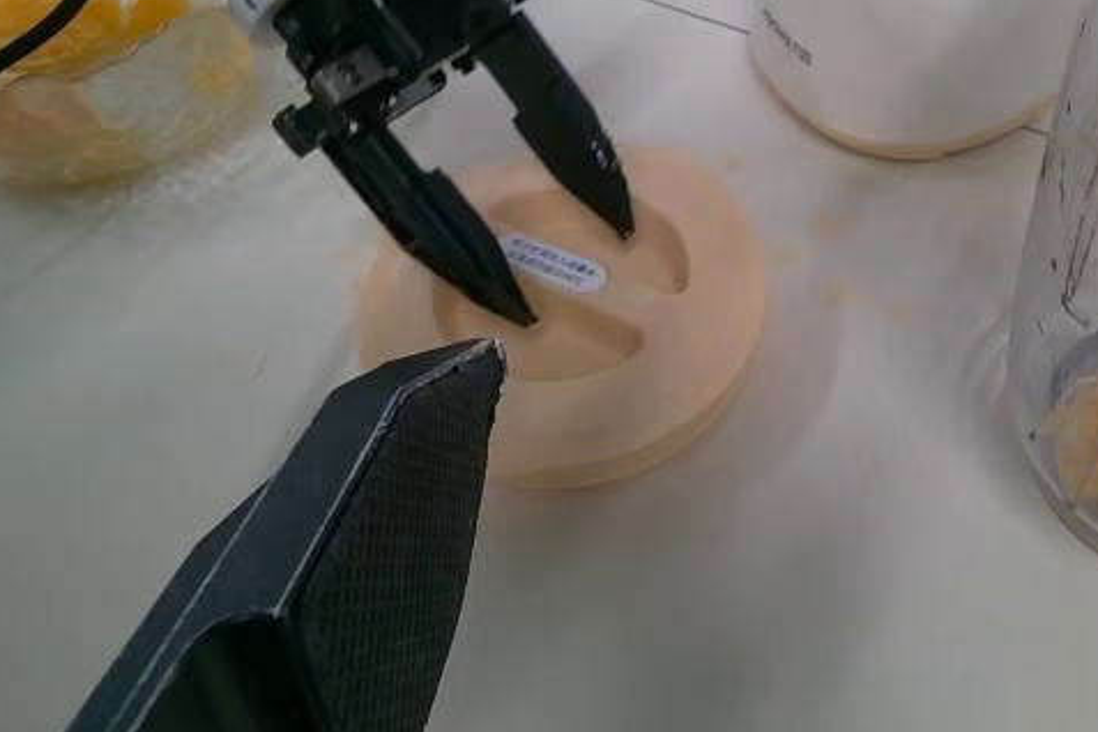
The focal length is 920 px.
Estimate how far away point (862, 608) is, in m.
0.24
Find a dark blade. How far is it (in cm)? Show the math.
Location: (560, 127)
Endpoints: (495, 32), (633, 230)
Apparent size = sqrt((633 - 495)**2 + (230 - 32)**2) = 241 px
True size ~ 7.8 cm
Distance from the camera = focal length * true size / apparent size = 920 * 7.8 / 241 = 29.8 cm
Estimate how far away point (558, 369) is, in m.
0.28
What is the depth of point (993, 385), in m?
0.28
